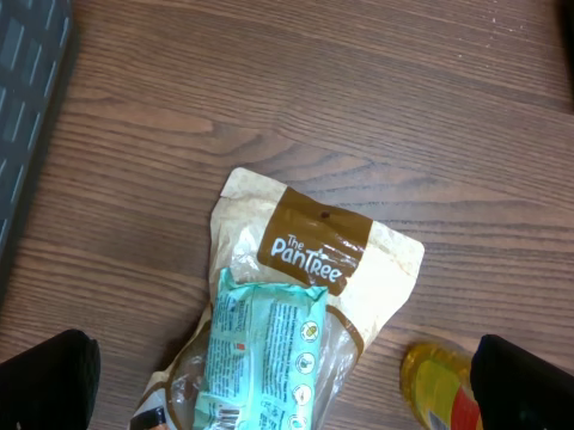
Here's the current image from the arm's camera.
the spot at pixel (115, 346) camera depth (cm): 28.9
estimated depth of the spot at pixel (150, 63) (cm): 30.5
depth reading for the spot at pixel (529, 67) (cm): 33.2
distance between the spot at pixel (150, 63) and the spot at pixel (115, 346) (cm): 22.2
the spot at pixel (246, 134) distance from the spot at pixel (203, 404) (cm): 19.7
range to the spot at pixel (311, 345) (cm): 23.9
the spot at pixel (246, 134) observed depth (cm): 30.8
